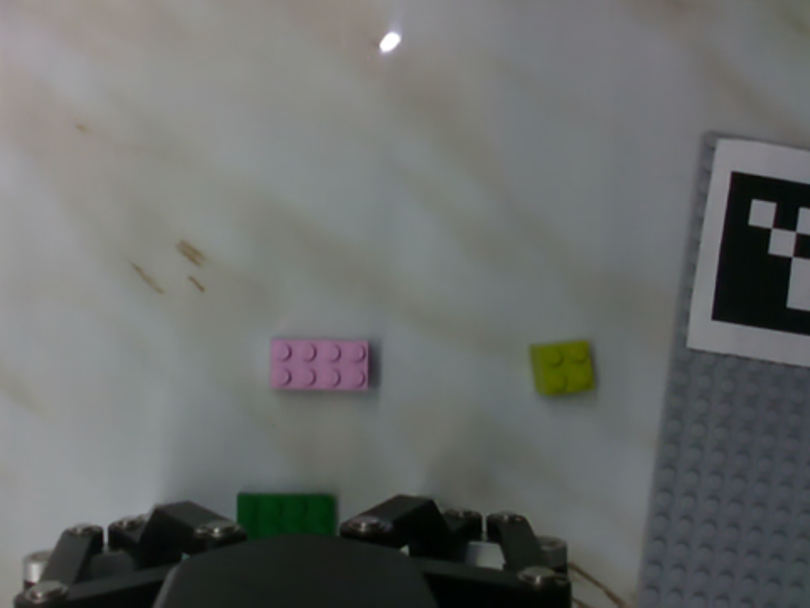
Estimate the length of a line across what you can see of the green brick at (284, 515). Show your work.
Actual size ≈ 3.3 cm
Edges: (237, 515), (336, 515)
Size in the image = 336 - 237 = 99 px
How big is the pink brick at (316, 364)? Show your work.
Actual size ≈ 3.2 cm
Edges: (270, 364), (368, 364)
Size in the image = 368 - 270 = 98 px
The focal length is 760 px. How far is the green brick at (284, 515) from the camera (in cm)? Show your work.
Distance = focal length × actual size / size in the image = 760 × 3.3 / 99 = 25.3 cm
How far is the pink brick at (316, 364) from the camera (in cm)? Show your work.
Distance = focal length × actual size / size in the image = 760 × 3.2 / 98 = 24.8 cm
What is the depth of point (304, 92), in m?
0.258
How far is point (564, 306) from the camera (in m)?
0.257
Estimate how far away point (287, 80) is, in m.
0.258
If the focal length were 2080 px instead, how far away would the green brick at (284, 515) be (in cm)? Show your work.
Distance = focal length × actual size / size in the image = 2080 × 3.3 / 99 = 69.3 cm
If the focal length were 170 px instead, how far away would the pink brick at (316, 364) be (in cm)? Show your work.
Distance = focal length × actual size / size in the image = 170 × 3.2 / 98 = 5.6 cm
